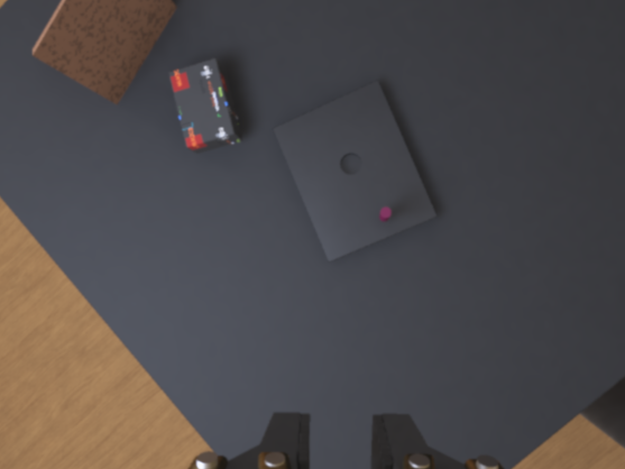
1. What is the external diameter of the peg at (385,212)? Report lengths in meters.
0.008
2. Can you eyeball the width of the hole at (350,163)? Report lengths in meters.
0.018
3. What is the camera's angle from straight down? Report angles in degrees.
7
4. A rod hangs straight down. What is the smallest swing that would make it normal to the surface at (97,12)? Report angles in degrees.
90
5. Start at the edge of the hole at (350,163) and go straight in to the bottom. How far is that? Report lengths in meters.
0.005
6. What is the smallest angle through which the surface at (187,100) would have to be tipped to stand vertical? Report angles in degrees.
90
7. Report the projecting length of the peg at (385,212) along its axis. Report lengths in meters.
0.044
